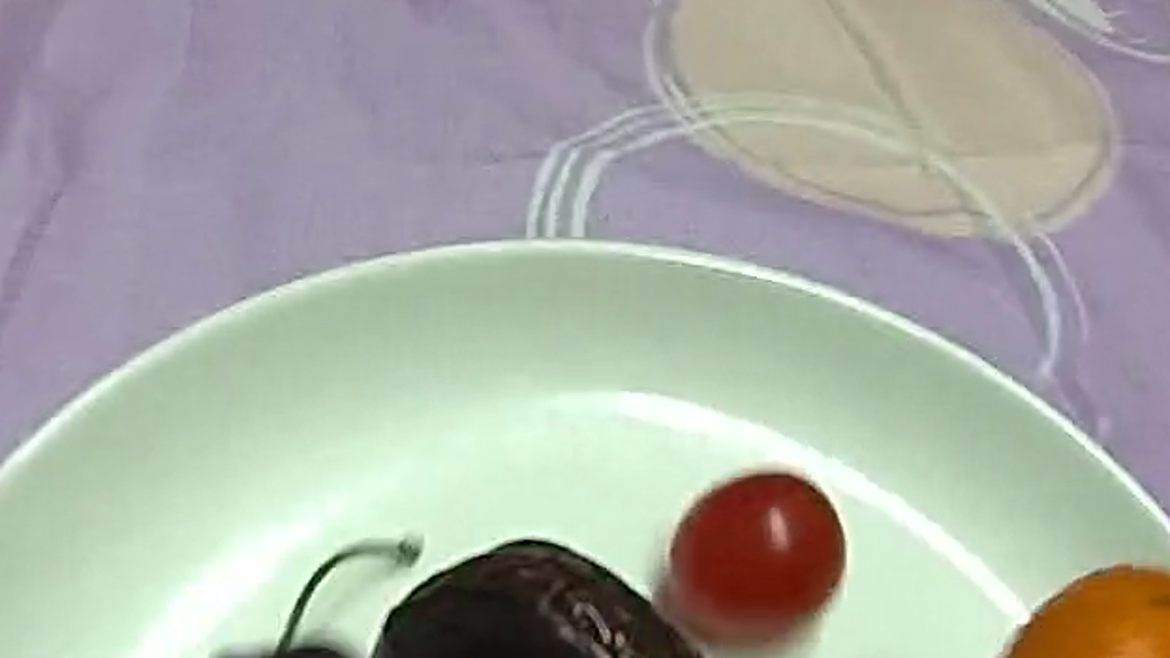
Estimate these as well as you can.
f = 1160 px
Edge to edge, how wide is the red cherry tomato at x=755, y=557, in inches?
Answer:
I'd estimate 1.2 inches.
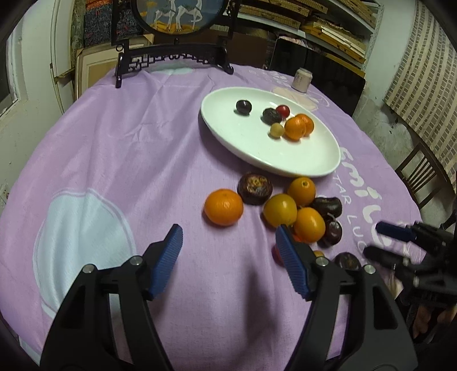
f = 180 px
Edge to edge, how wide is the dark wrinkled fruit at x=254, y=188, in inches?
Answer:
I'd estimate 1.5 inches.
